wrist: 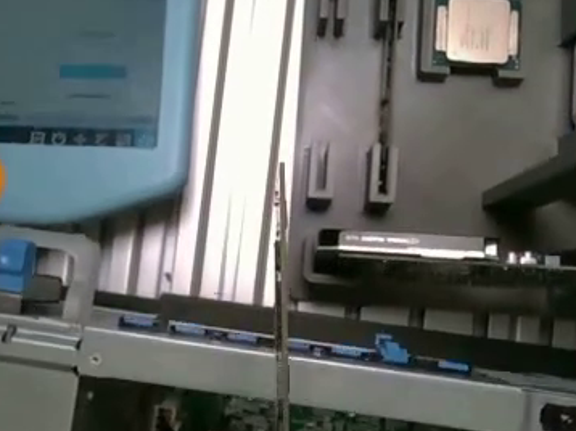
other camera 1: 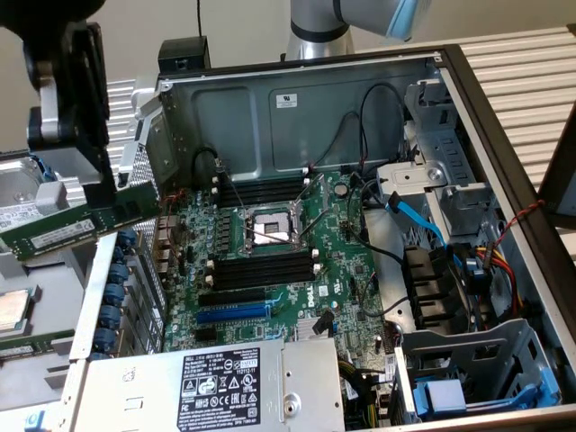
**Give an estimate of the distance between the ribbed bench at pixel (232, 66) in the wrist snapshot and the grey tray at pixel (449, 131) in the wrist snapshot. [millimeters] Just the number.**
143

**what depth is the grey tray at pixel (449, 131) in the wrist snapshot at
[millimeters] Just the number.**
406

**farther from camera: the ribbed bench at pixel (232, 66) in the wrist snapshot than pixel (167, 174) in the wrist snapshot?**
Yes.

